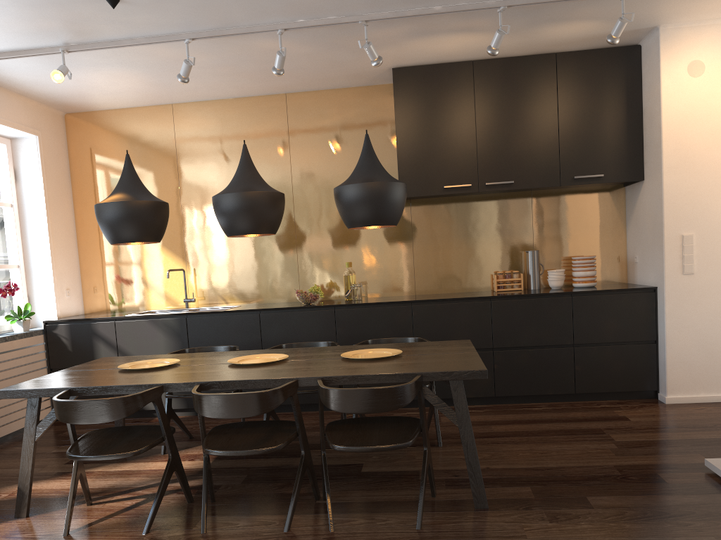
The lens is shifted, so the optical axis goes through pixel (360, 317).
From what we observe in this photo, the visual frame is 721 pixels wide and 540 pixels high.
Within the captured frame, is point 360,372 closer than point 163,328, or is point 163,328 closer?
point 360,372

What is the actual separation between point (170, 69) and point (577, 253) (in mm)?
3726

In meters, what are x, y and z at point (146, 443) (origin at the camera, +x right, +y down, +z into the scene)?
(-1.06, 0.63, 3.08)

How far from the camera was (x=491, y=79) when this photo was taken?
501 centimetres

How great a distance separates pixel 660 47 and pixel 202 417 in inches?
162

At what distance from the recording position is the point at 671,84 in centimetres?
454

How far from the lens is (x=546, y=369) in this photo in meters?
4.96

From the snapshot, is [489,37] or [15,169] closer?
[489,37]

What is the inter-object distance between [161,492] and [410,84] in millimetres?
3686

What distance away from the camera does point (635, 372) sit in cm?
489

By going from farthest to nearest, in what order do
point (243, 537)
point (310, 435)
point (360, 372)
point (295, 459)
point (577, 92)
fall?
point (577, 92), point (310, 435), point (295, 459), point (360, 372), point (243, 537)

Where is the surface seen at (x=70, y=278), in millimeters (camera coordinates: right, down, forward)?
(-2718, -363, 5841)

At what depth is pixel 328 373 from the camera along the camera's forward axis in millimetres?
3118

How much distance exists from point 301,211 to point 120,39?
6.96ft

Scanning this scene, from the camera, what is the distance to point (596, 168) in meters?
5.00

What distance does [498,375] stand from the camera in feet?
16.4

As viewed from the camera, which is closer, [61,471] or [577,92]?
[61,471]

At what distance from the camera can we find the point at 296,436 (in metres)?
3.05

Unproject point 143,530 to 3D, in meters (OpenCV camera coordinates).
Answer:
(-1.03, 1.02, 2.96)

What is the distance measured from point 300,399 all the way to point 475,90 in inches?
114

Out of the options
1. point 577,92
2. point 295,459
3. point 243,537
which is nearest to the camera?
point 243,537

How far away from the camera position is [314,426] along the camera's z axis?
4.73 metres

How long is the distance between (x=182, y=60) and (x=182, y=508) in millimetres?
3221
